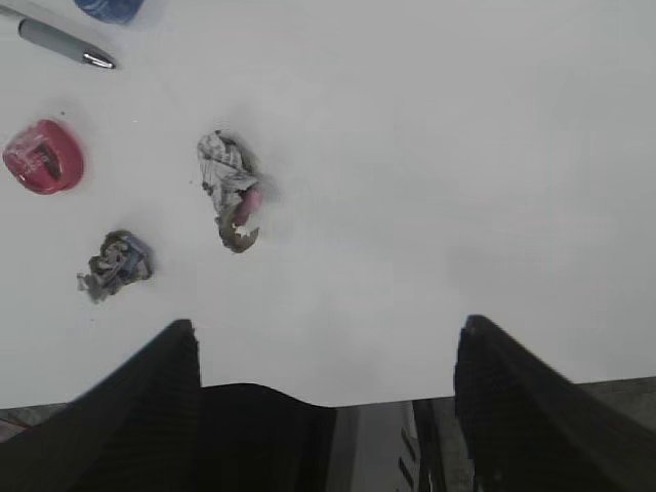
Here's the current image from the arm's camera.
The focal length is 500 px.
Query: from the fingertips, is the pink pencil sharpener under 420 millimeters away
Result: yes
